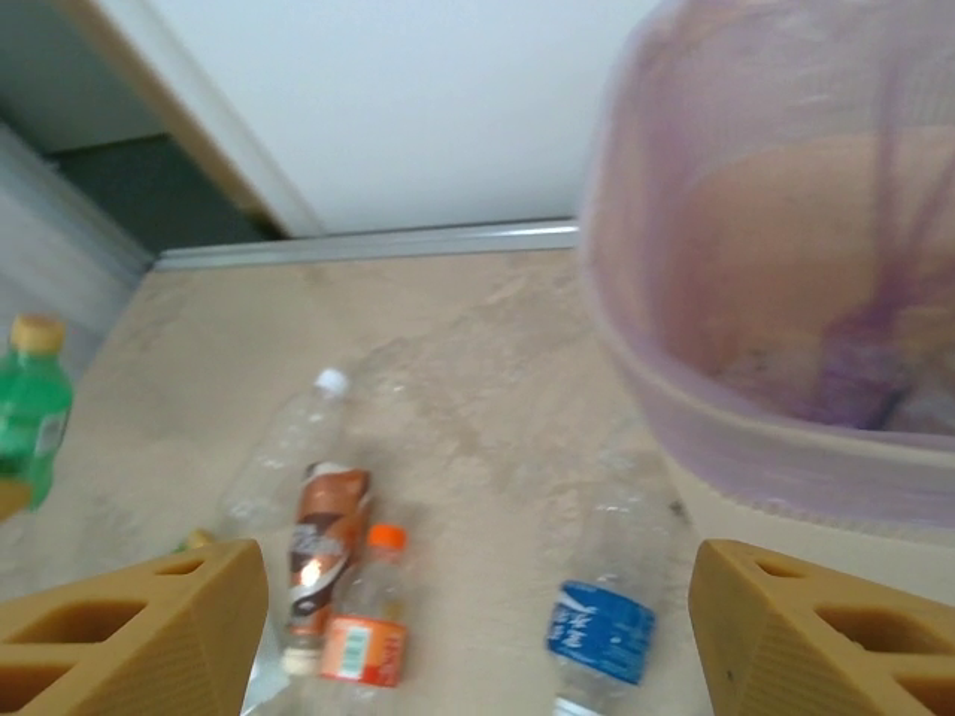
> In a horizontally flipped copy of this photo, is the green bottle at (35, 384) to the left or right of the brown-label bottle at (336, 492)?
(A) right
(B) left
(A) right
> If the aim is to nudge the brown-label bottle at (336, 492) so it ends up further from the green bottle at (35, 384), should the gripper contact the brown-label bottle at (336, 492) on its right or left side from the camera's perspective?
(A) right
(B) left
(B) left
> Were the photo printed and hung upside down on a wall, which of the orange cap at (385, 536) or the green bottle at (35, 384) would be seen nearer the floor?
(A) the green bottle
(B) the orange cap
(A) the green bottle
